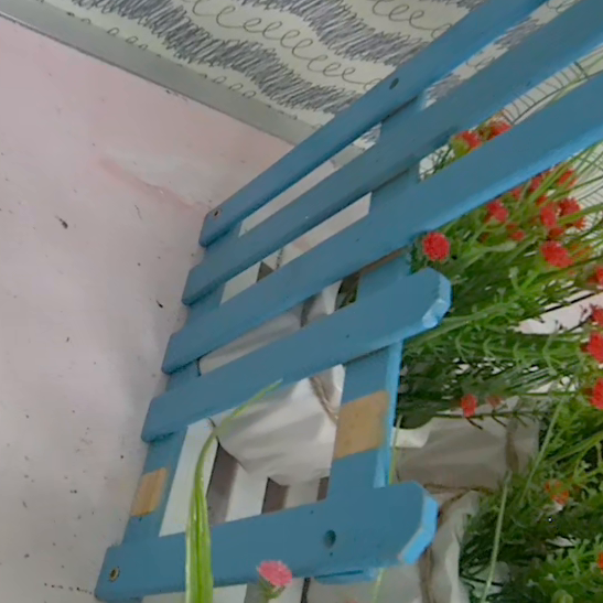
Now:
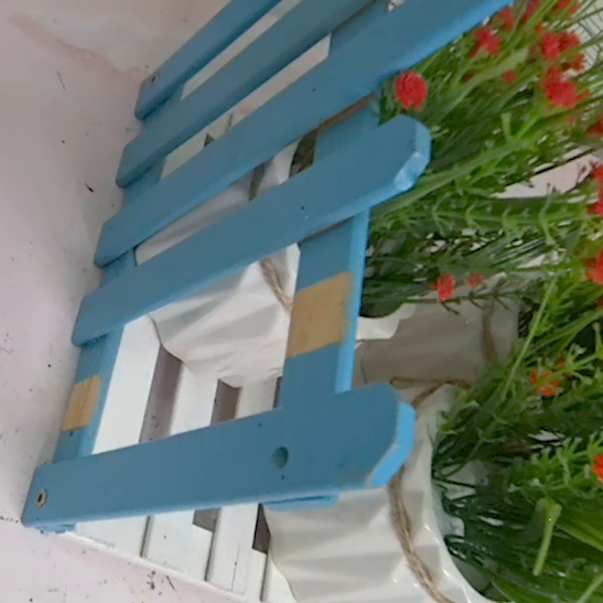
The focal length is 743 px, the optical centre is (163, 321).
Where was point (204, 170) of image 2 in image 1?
[262, 297]
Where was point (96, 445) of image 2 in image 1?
[161, 529]
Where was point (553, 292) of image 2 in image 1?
[563, 414]
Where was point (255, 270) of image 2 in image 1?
[304, 384]
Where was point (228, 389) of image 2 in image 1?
[277, 486]
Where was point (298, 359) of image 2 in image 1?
[342, 461]
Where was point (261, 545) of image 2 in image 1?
out of view
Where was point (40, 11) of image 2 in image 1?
[123, 155]
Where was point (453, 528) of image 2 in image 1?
out of view
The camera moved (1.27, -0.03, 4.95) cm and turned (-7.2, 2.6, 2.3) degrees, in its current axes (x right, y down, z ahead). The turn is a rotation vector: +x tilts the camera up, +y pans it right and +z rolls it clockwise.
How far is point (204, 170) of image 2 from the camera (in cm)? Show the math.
Match in image 1: (262, 297)
Lens distortion: small, but non-square pixels can throw off triangulation
Depth by eye ≈ 27.5 cm
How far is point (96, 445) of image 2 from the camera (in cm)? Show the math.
Match in image 1: (161, 529)
Lens distortion: small, but non-square pixels can throw off triangulation
Depth by eye ≈ 28.1 cm
